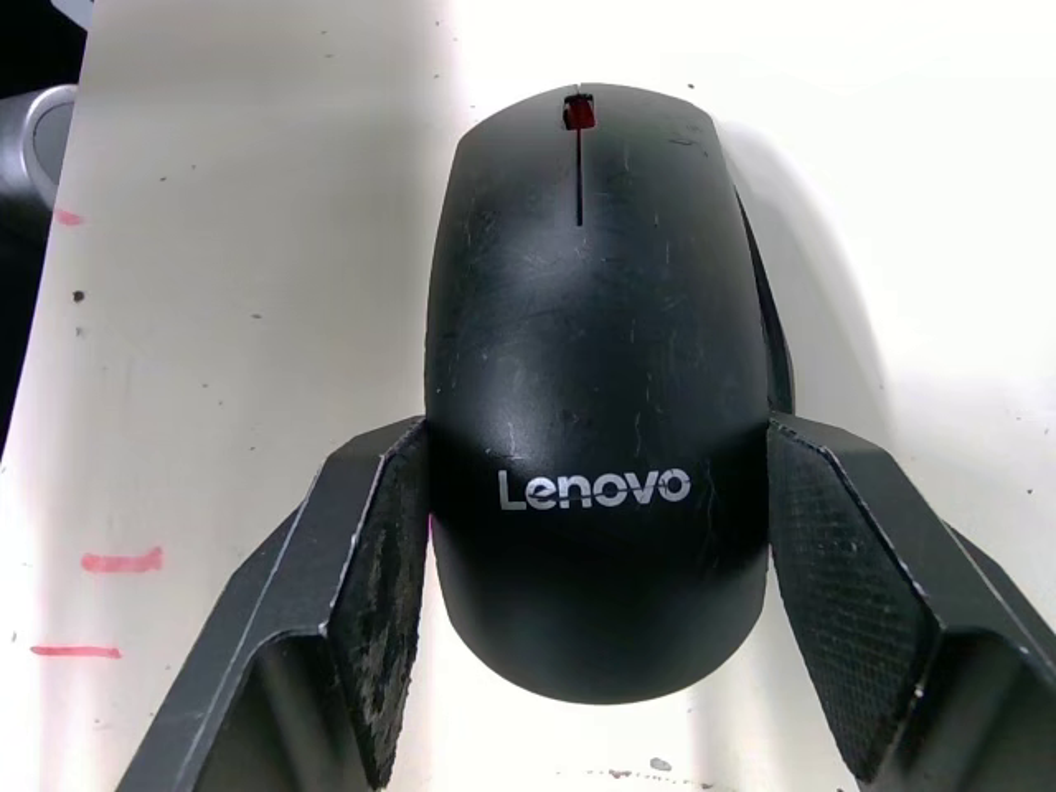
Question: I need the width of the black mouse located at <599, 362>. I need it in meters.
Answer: My estimate is 0.052 meters.

